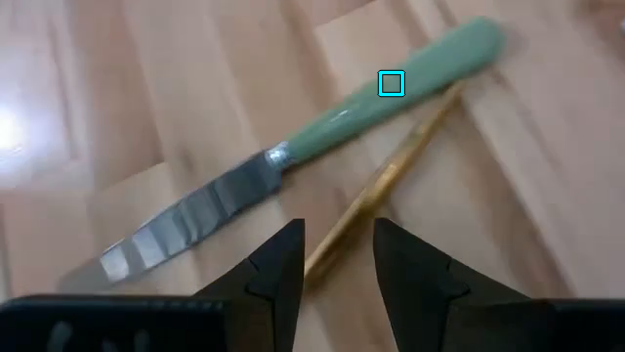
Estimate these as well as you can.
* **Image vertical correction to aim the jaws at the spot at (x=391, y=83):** Up.
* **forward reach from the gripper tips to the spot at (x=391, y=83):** 3.3 cm.
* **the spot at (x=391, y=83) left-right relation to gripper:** Right.
